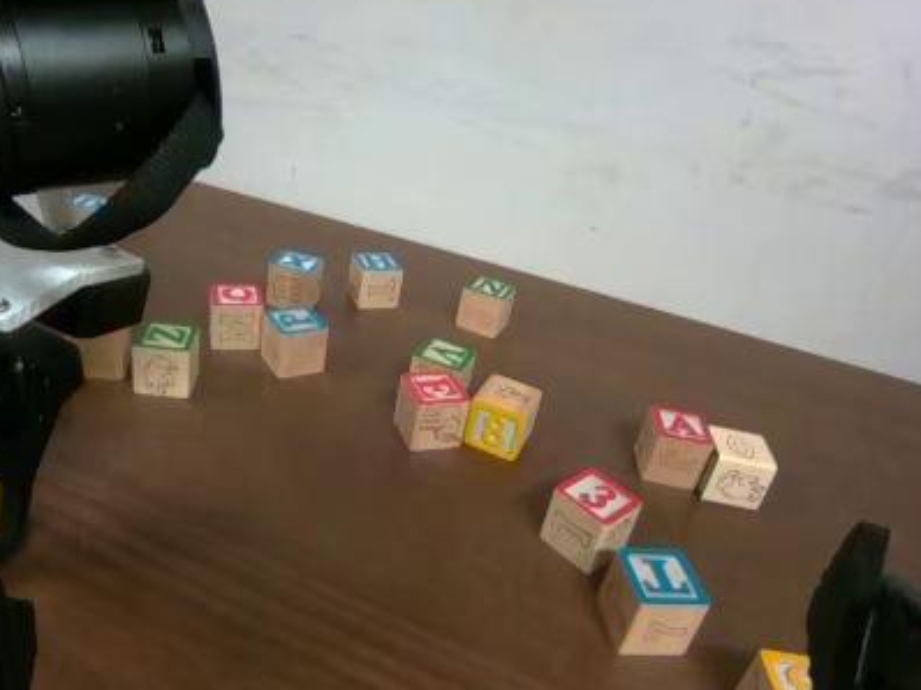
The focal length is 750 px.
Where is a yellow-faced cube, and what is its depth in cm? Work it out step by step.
Pixel: (507, 404)
Edge pixels: (490, 452), (513, 381)
Size in the image = √((513 − 490)² + (452 − 381)²) = 75 px
True size ≈ 4.0 cm
Distance = focal length × true size ÷ size in the image = 750 × 4.0 ÷ 75 = 40.0 cm
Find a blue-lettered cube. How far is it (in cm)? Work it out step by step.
Pixel: (295, 334)
Edge pixels: (295, 309), (295, 376)
Size in the image = 376 − 309 = 67 px
True size ≈ 4.0 cm
Distance = focal length × true size ÷ size in the image = 750 × 4.0 ÷ 67 = 44.8 cm
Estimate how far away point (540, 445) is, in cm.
42.3
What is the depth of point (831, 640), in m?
0.088
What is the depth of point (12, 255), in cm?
25.3
